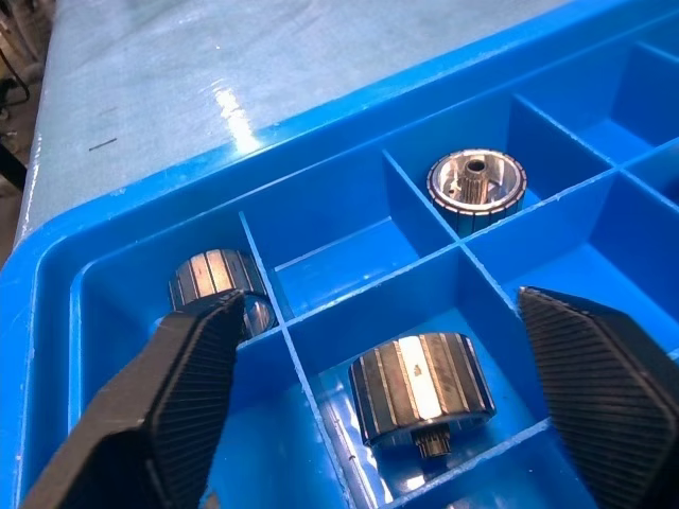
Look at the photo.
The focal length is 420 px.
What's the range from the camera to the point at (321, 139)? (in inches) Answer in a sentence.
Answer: The range from the camera to the point at (321, 139) is 5.4 inches.
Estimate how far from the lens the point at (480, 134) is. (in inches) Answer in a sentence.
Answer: Along the camera's viewing axis, the point at (480, 134) is 6.4 inches out.
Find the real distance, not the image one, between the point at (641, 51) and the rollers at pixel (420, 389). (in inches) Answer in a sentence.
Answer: A string stretched from the point at (641, 51) to the rollers at pixel (420, 389) would measure 6.3 inches.
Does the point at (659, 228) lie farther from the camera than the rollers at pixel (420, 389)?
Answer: yes
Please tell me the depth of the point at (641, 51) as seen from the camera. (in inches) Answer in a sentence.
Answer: From where the picture was taken, the point at (641, 51) is about 6.4 inches away.
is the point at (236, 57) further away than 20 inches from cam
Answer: no
